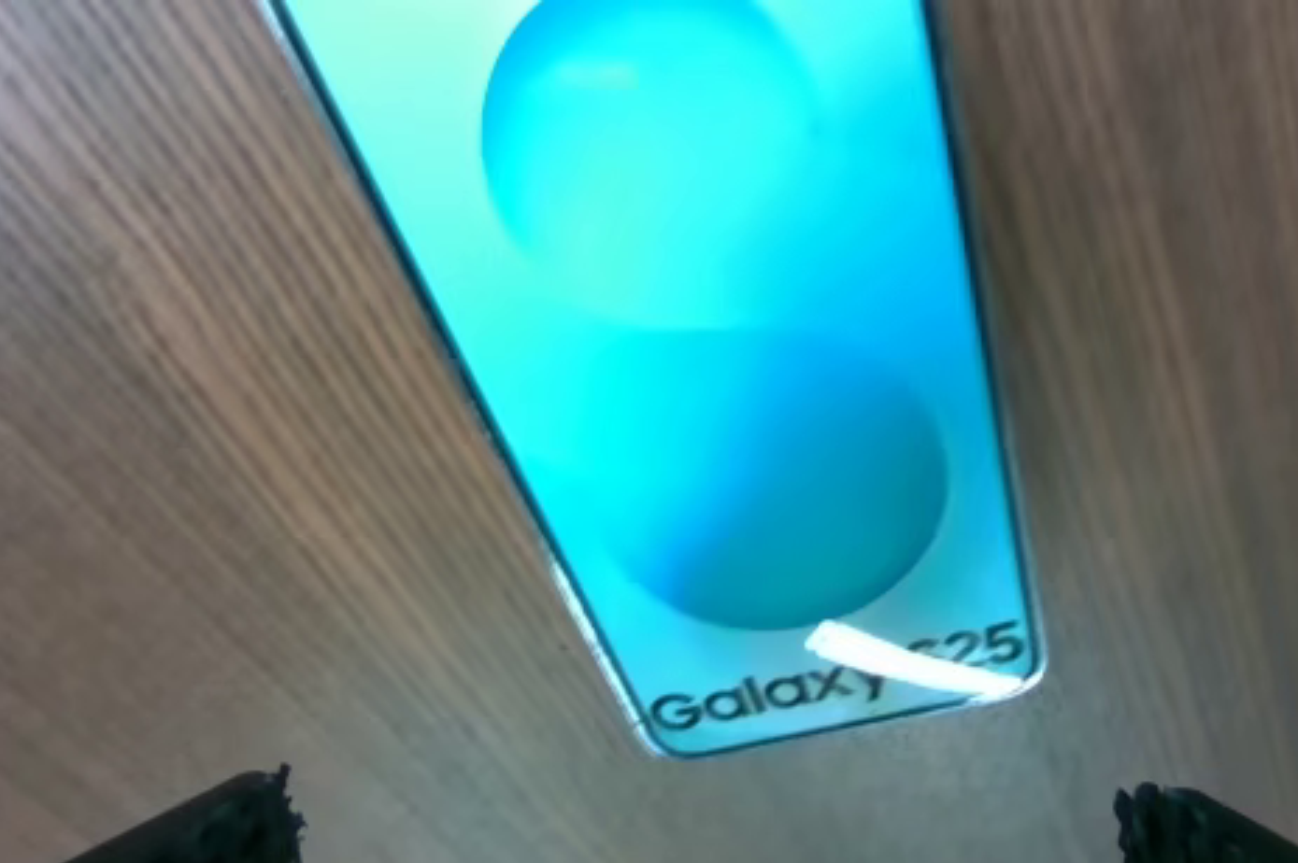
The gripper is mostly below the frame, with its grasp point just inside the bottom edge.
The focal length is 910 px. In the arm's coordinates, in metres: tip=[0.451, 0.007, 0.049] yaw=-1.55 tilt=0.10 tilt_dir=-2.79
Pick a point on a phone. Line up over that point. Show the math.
Phone: pixel (657, 166)
Spot straight below the gripper: (715, 551)
Gap right in the picture: about -0.007 m
Gap up in the picture: about 0.056 m
Picture right, in the arm's axes = (cos(yaw), sin(yaw)) = (cos(-1.55), sin(-1.55)) = (0.021, -1.000)
Picture up, in the arm's axes = (-sin(yaw), cos(yaw)) = (1.000, 0.021)
Move = gap right * picture right + gap up * picture up = -0.007 * (0.021, -1.000) + 0.056 * (1.000, 0.021) = (0.056, 0.008) m
Goal = tip + move = (0.451, 0.007) + (0.056, 0.008) = (0.507, 0.015) m
Length of the move = sqrt(0.056^2 + 0.008^2) = 0.057 m
Already lined up (within 0.02 m)? 0.057 >= 0.02, so no
